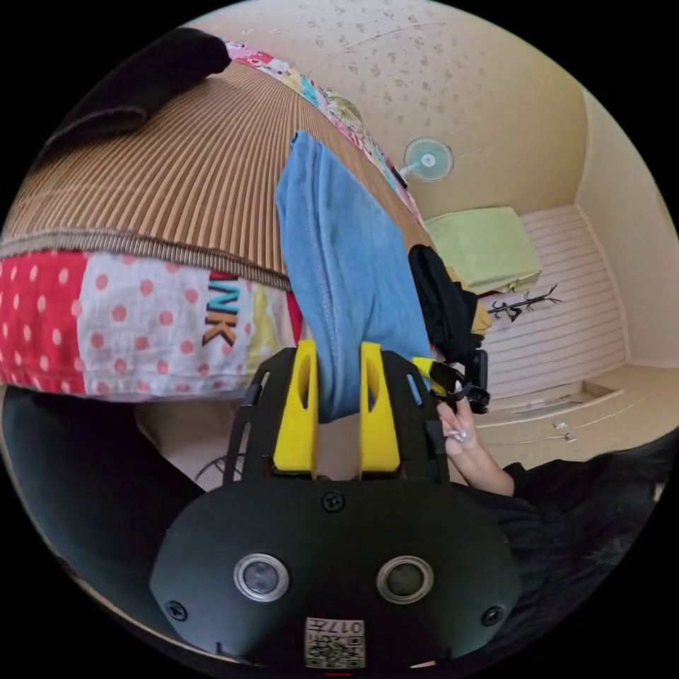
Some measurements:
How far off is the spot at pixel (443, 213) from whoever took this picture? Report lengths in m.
Roughly 1.902 m

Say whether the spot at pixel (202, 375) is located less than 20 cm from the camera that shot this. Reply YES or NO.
YES

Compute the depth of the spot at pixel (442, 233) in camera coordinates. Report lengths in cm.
Roughly 193.8 cm

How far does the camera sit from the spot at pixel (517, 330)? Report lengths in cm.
Roughly 194.4 cm

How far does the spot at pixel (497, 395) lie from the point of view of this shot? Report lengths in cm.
Roughly 211.8 cm

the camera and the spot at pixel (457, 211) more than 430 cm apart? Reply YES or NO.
NO

